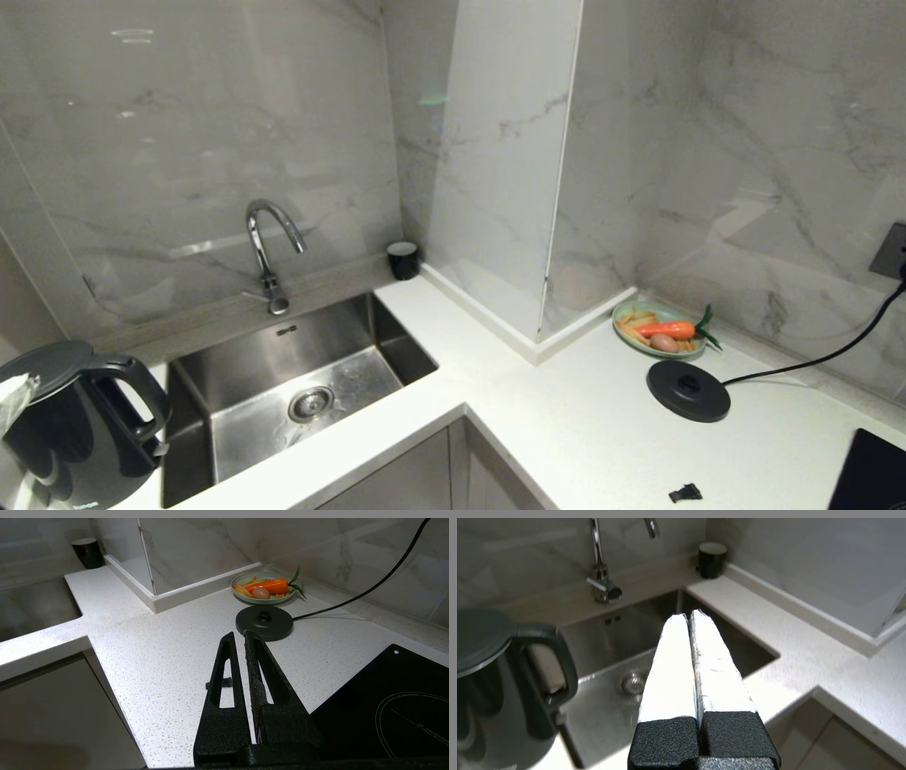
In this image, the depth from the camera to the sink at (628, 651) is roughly 36in.
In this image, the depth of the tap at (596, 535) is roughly 27in.
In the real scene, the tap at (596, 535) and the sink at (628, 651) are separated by 15in, point to point.
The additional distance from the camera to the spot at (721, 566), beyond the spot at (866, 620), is 10in.
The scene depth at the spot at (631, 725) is 30in.
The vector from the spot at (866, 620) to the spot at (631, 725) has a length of 25in.
